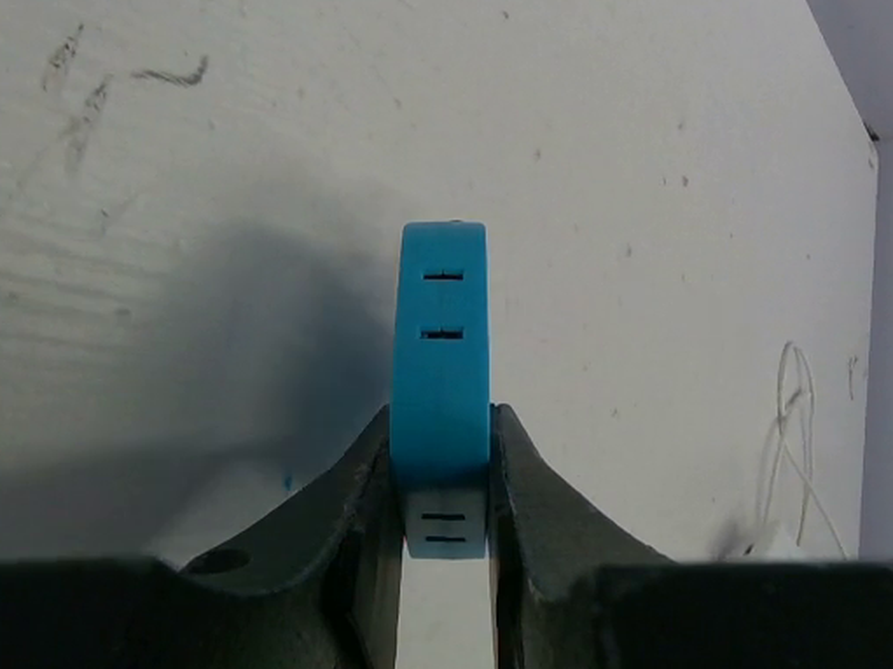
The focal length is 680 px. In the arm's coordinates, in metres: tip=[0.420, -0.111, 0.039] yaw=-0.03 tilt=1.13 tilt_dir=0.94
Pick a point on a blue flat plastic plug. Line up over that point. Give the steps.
Blue flat plastic plug: pixel (444, 331)
Where the gripper would land: (350, 398)
Offset right in the image: about -0.021 m, after correcting for the viewing angle (in raw pixels, the point is right of the landing spot)
Offset up in the image: about 0.018 m
Image right, in the arm's axes = (cos(yaw), sin(yaw)) = (cos(-0.03), sin(-0.03)) = (1.000, -0.030)
Image up, in the arm's axes = (-sin(yaw), cos(yaw)) = (0.030, 1.000)
Move = offset right * image right + offset up * image up = -0.021 * (1.000, -0.030) + 0.018 * (0.030, 1.000) = (-0.020, 0.019) m
Target = tip + move = (0.420, -0.111) + (-0.020, 0.019) = (0.400, -0.092) m
Distance to move = sqrt((-0.020)^2 + 0.019^2) = 0.028 m
Already lined up (within 0.02 m)? 0.028 >= 0.02, so no
